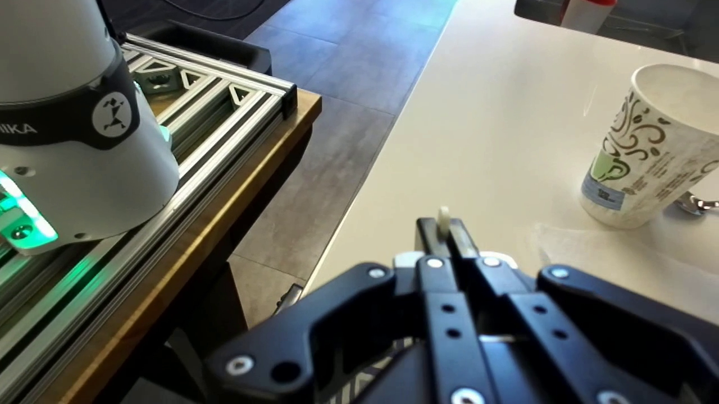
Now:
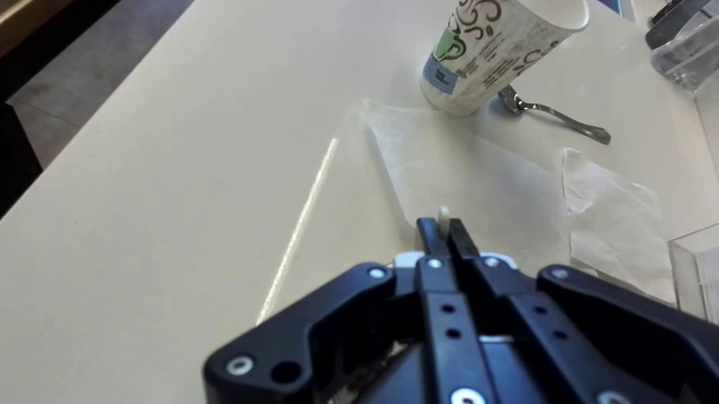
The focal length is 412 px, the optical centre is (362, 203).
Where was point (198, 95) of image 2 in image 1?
[387, 249]
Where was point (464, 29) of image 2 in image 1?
[624, 152]
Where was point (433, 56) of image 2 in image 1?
[592, 177]
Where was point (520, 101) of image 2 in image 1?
[699, 201]
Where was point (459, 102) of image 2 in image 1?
[630, 216]
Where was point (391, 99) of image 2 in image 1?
[555, 222]
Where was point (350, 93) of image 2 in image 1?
[515, 224]
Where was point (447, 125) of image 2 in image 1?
[622, 240]
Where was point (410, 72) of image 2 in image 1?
[568, 193]
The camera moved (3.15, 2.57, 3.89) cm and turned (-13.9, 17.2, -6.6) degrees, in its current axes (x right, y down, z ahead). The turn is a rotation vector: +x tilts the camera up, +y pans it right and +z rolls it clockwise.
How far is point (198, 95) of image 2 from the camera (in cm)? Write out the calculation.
Match in image 1: (387, 249)
Lens distortion: small
With the camera's turn undone = (387, 249) rotated by (13.9, -17.2, 6.6) degrees = (261, 143)
Disparity in x = 261 - 198 = 63 px
Pixels from centre = 261 - 362 = -101 px
Depth = (focal length * move right - pixels from centre * move ahead) / disparity = (412 * 3.15 - (-101) * 3.89) / 63 = (1297.8 - (-392.89)) / 63 = 1690.69 / 63 = 26.8 cm
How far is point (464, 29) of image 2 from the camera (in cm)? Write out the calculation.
Match in image 1: (624, 152)
Lens distortion: small
With the camera's turn undone = (624, 152) rotated by (13.9, -17.2, 6.6) degrees = (491, 81)
Disparity in y = 81 - 29 = 52 px
Pixels from centre = 81 - 203 = -122 px
Depth = (focal length * move down - pixels from centre * move ahead) / disparity = (412 * 2.57 - (-122) * 3.89) / 52 = (1058.84 - (-474.58)) / 52 = 1533.42 / 52 = 29.5 cm
